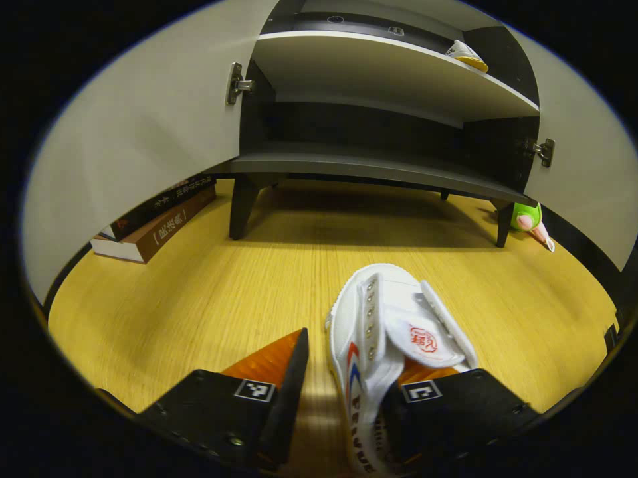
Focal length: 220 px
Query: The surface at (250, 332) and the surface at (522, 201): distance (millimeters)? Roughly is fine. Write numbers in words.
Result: Four hundred nineteen millimetres
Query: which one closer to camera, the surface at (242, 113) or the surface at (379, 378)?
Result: The surface at (379, 378)
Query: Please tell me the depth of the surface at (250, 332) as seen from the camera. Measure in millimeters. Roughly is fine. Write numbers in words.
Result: One hundred sixty-three millimetres
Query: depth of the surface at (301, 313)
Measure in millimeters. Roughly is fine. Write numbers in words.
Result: One hundred eighty-seven millimetres
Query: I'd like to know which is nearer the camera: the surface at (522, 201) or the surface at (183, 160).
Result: The surface at (183, 160)
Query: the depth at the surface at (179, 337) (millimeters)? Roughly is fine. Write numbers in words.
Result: One hundred forty-four millimetres
